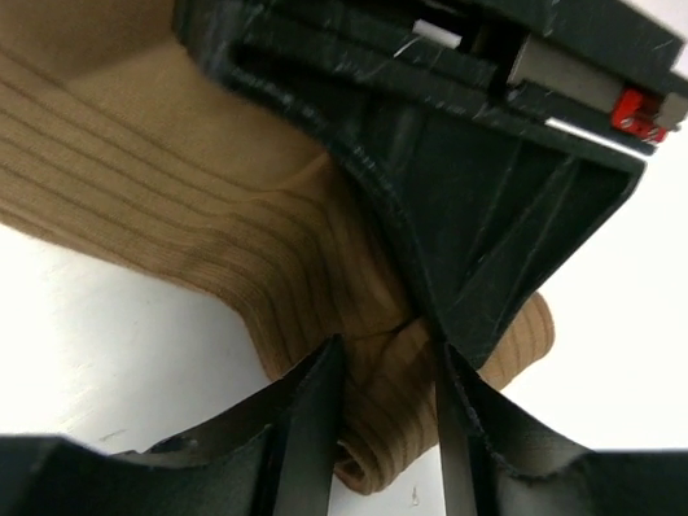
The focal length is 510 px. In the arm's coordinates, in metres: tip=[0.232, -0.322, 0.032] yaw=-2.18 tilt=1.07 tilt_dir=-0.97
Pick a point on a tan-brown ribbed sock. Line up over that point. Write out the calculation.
Tan-brown ribbed sock: at (140, 167)
Where the gripper would land: (387, 351)
Error right in the image ≈ -0.067 m
Error up in the image ≈ 0.047 m
Image right, in the arm's axes = (cos(yaw), sin(yaw)) = (cos(-2.18), sin(-2.18)) = (-0.572, -0.820)
Image up, in the arm's axes = (-sin(yaw), cos(yaw)) = (0.820, -0.572)
Move = error right · image right + error up · image up = -0.067 · (-0.572, -0.820) + 0.047 · (0.820, -0.572) = (0.077, 0.028) m
New position = tip + move = (0.232, -0.322) + (0.077, 0.028) = (0.309, -0.294) m
Distance to move = √(0.077² + 0.028²) = 0.082 m
Lined up already (within 0.02 m)? 0.082 ≥ 0.02, so no
